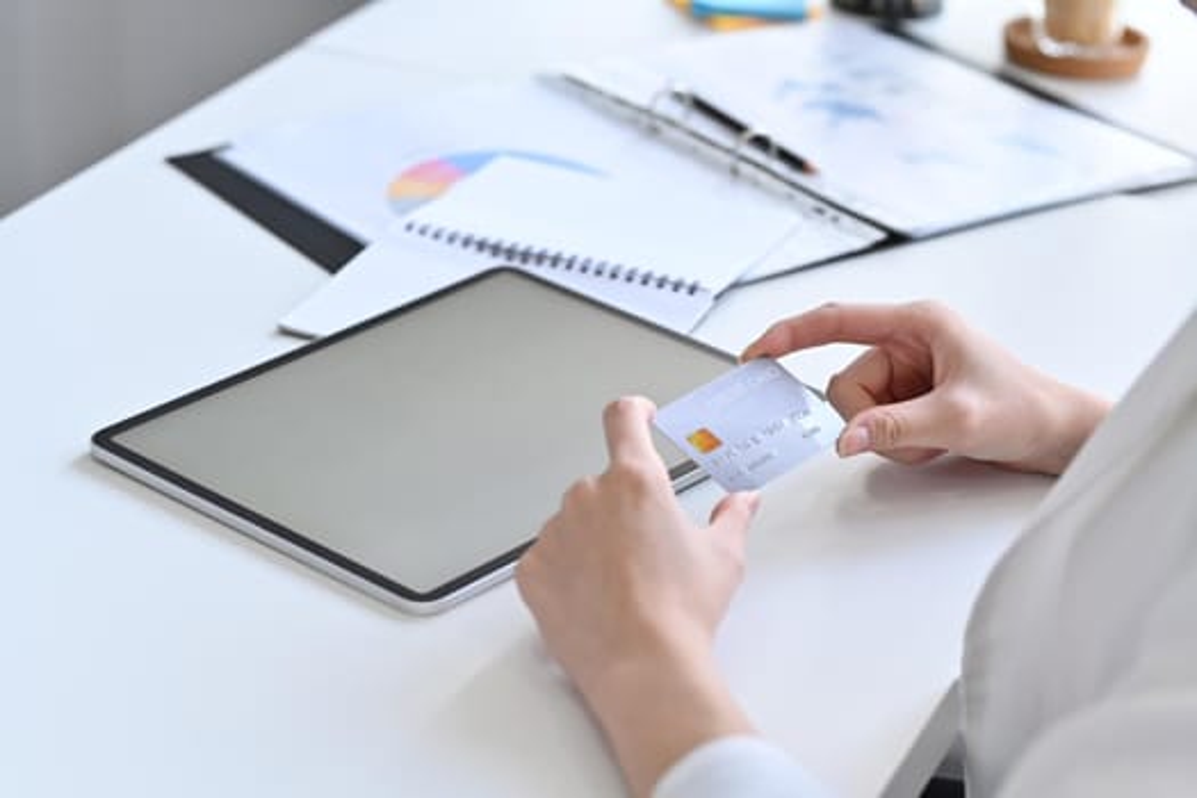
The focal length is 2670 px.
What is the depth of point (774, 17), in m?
1.869
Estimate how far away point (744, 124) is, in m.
1.629
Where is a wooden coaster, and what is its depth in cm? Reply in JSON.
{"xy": [1075, 58], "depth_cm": 176.9}
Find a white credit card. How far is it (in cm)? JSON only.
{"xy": [751, 425], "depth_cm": 126.0}
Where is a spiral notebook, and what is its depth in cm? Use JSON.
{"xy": [559, 245], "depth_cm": 148.2}
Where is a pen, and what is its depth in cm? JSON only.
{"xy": [742, 131], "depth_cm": 162.7}
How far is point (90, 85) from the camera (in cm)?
236.7
